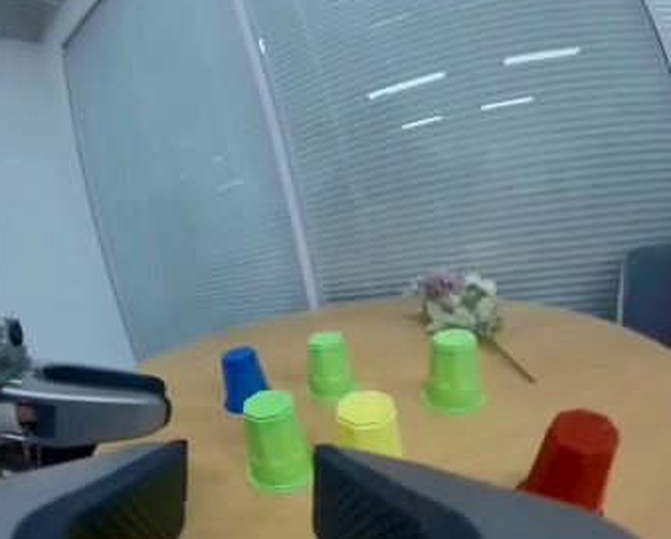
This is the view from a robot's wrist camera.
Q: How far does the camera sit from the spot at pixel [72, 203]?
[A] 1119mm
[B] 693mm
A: A
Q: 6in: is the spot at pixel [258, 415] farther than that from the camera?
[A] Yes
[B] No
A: A
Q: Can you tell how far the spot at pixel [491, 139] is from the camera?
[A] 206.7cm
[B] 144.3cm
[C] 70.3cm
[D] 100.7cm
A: C
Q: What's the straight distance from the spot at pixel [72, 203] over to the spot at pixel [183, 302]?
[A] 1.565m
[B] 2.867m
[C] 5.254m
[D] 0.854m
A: D
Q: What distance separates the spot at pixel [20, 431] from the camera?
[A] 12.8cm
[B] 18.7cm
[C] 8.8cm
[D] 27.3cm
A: C
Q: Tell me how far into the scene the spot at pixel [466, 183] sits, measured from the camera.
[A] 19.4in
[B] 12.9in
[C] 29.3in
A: C
